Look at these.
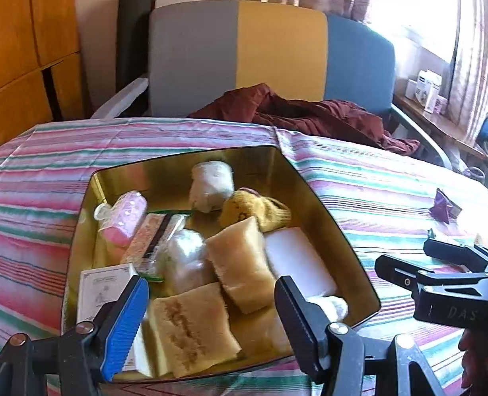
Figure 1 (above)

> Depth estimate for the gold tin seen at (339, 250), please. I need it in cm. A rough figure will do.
25 cm
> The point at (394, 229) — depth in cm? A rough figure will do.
34 cm
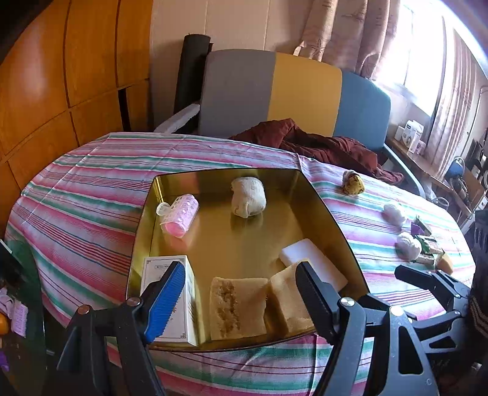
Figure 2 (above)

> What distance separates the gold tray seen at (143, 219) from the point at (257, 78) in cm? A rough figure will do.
94 cm
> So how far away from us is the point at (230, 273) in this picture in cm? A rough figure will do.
25 cm
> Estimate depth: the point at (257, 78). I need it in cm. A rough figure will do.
80 cm
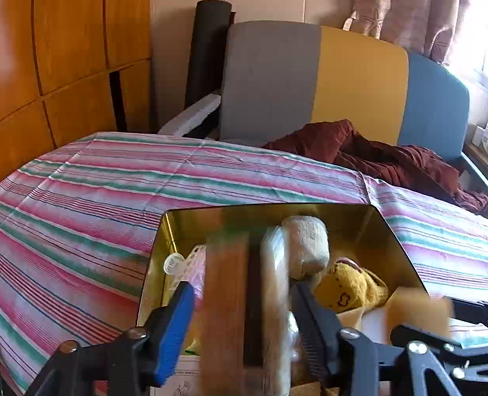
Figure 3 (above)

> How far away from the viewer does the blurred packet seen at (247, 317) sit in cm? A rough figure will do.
10 cm
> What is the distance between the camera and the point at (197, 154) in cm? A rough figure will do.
50 cm
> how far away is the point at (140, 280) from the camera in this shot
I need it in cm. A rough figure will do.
26 cm
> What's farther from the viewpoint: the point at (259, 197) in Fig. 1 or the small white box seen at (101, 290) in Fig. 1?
The point at (259, 197) in Fig. 1
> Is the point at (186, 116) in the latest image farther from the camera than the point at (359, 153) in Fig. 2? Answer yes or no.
Yes
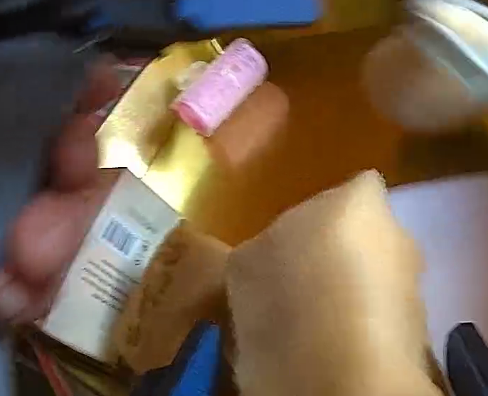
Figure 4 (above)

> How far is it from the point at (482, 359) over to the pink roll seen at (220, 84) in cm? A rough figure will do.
24 cm
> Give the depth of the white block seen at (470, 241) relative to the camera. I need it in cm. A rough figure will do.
14 cm
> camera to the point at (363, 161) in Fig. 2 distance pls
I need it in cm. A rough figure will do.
57 cm
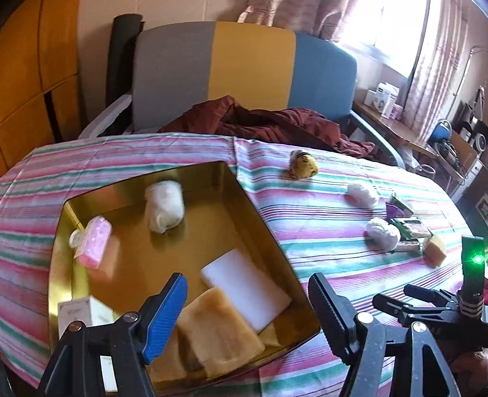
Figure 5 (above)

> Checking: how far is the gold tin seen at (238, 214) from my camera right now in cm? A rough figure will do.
31 cm
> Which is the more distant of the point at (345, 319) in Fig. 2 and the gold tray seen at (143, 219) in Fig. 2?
The gold tray seen at (143, 219) in Fig. 2
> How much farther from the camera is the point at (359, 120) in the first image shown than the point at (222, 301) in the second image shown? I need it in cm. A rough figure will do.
46 cm
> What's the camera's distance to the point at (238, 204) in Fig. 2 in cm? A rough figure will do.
30 cm
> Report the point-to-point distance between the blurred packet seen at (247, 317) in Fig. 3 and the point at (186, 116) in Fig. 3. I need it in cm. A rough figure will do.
75 cm
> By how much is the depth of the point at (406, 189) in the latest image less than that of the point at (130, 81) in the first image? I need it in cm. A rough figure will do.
48 cm
